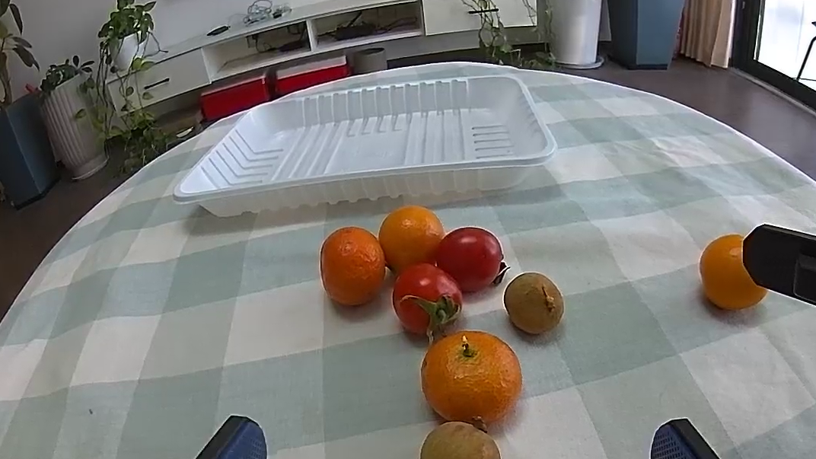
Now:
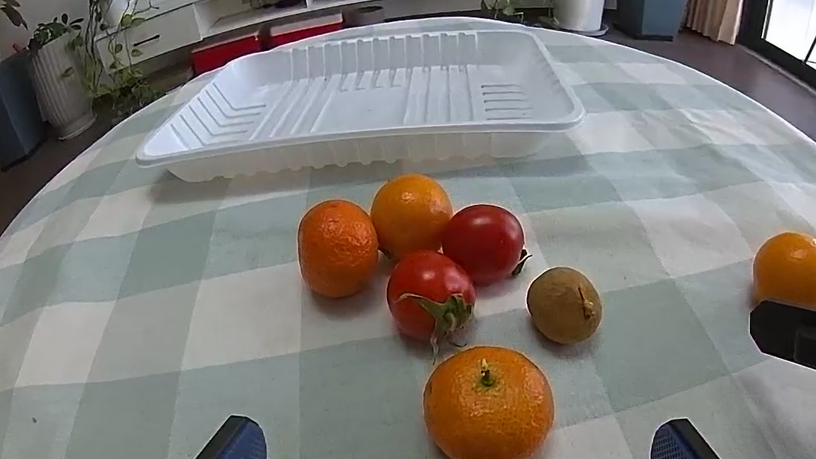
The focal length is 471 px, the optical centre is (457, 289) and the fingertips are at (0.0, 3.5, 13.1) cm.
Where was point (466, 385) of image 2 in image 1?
[451, 357]
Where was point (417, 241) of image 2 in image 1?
[415, 258]
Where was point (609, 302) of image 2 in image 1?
[572, 301]
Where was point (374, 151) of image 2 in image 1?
[379, 188]
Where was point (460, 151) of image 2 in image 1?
[452, 186]
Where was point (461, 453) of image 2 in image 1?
[449, 409]
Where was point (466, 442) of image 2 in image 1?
[451, 399]
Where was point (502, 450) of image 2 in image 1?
[478, 404]
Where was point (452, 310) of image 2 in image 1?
[443, 308]
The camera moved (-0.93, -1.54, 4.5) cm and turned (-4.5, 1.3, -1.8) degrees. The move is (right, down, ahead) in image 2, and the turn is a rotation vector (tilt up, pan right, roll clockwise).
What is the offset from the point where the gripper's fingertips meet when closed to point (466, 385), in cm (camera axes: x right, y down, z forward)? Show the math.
In image 1: (451, 357)
Lens distortion: small
Without the rotation = (451, 357) rotated by (4.5, -1.3, 1.8) degrees = (439, 319)
Shift in y = 319 − 385 = -66 px
Pixels from centre = 319 − 289 = 30 px
Depth = (focal length × move down − pixels from centre × move ahead) ÷ shift = (471 × (-1.54) − 30 × 4.5) ÷ (-66) = (-725.34 − 135) ÷ (-66) = -860.34 ÷ (-66) = 13.0 cm
Right of the camera = (x − centre x) × depth ÷ focal length = (466 − 457) × 13.0 ÷ 471 = 0.2 cm
Down from the camera = (y − centre y) × depth ÷ focal length = (385 − 289) × 13.0 ÷ 471 = 2.6 cm
From the fingertips = (right, down, depth) − fingertips = (0.2, 2.6, 13.0) − (0.0, 3.5, 13.1) = (0.2, -0.9, -0.1) cm
Between the fingers? yes
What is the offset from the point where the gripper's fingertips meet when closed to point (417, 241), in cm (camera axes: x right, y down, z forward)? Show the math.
In image 1: (415, 258)
Lens distortion: small
Without the rotation = (415, 258) rotated by (4.5, -1.3, 1.8) degrees = (405, 219)
Shift in y = 219 − 241 = -22 px
Pixels from centre = 219 − 289 = -70 px
Depth = (focal length × move down − pixels from centre × move ahead) ÷ shift = (471 × (-1.54) − (-70) × 4.5) ÷ (-22) = (-725.34 − (-315)) ÷ (-22) = -410.34 ÷ (-22) = 18.7 cm
Right of the camera = (x − centre x) × depth ÷ focal length = (417 − 457) × 18.7 ÷ 471 = -1.6 cm
Down from the camera = (y − centre y) × depth ÷ focal length = (241 − 289) × 18.7 ÷ 471 = -1.9 cm
From the fingertips = (right, down, depth) − fingertips = (-1.6, -1.9, 18.7) − (0.0, 3.5, 13.1) = (-1.6, -5.4, 5.6) cm
Between the fingers? no
